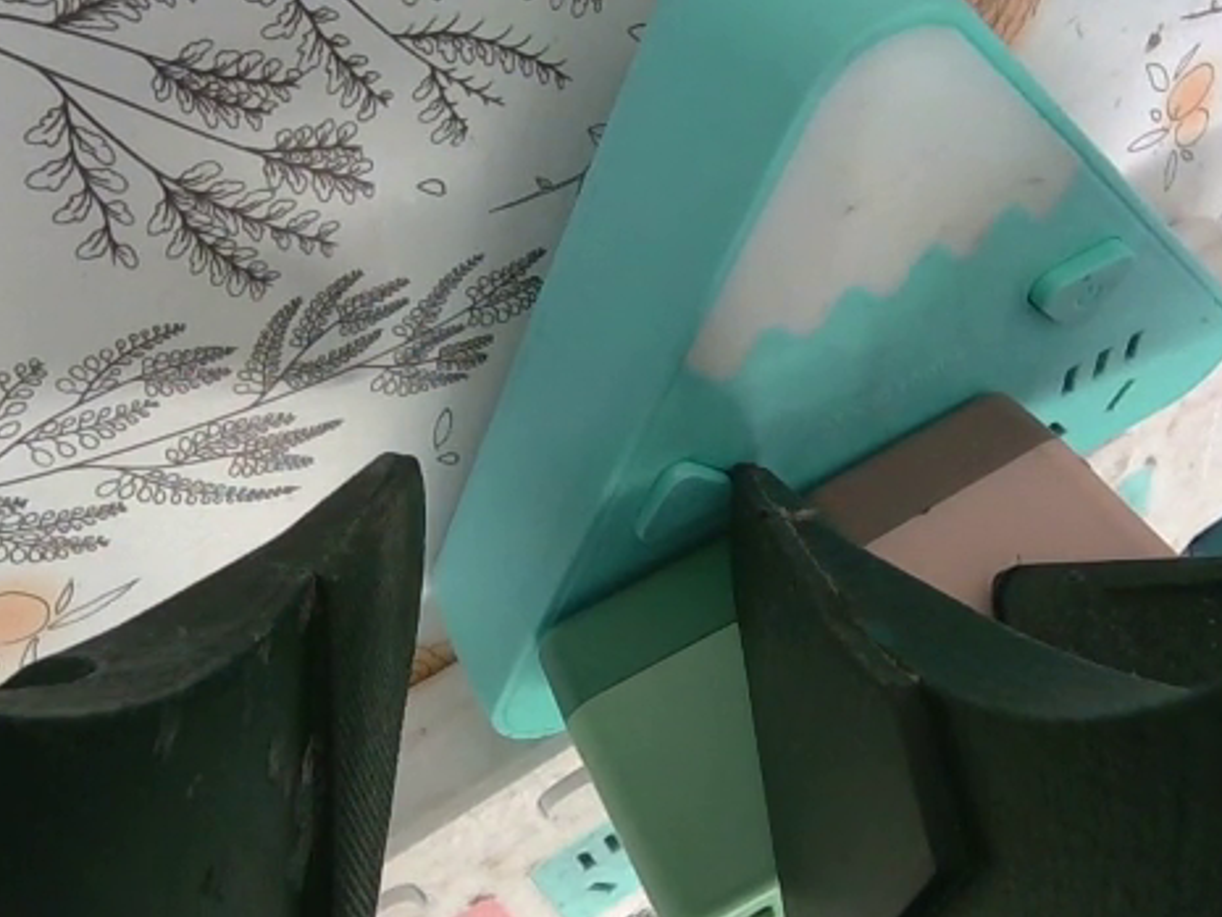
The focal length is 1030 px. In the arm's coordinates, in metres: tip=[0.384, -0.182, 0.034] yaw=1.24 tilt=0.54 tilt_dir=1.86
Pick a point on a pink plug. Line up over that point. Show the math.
Pink plug: pixel (992, 505)
Going straight down, the gripper lands at: (571, 481)
Error right in the image ≈ 0.052 m
Error up in the image ≈ -0.002 m
Image right, in the arm's axes = (cos(yaw), sin(yaw)) = (cos(1.24), sin(1.24)) = (0.325, 0.946)
Image up, in the arm's axes = (-sin(yaw), cos(yaw)) = (-0.946, 0.325)
Move = error right · image right + error up · image up = 0.052 · (0.325, 0.946) + (-0.002) · (-0.946, 0.325) = (0.019, 0.049) m
Goal = tip + move = (0.384, -0.182) + (0.019, 0.049) = (0.403, -0.133) m
Distance to move = √(0.019² + 0.049²) = 0.053 m
Lined up before the move (within 0.02 m)? 0.053 ≥ 0.02, so no
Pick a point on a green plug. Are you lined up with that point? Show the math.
Green plug: pixel (692, 771)
Going straight down, the gripper lands at: (571, 481)
Error right in the image ≈ -0.001 m
Error up in the image ≈ -0.022 m
Image right, in the arm's axes = (cos(yaw), sin(yaw)) = (cos(1.24), sin(1.24)) = (0.325, 0.946)
Image up, in the arm's axes = (-sin(yaw), cos(yaw)) = (-0.946, 0.325)
Move = error right · image right + error up · image up = -0.001 · (0.325, 0.946) + (-0.022) · (-0.946, 0.325) = (0.020, -0.008) m
Goal = tip + move = (0.384, -0.182) + (0.020, -0.008) = (0.404, -0.190) m
Distance to move = √(0.020² + (-0.008)²) = 0.022 m
Lined up (within 0.02 m)? 0.022 ≥ 0.02, so no
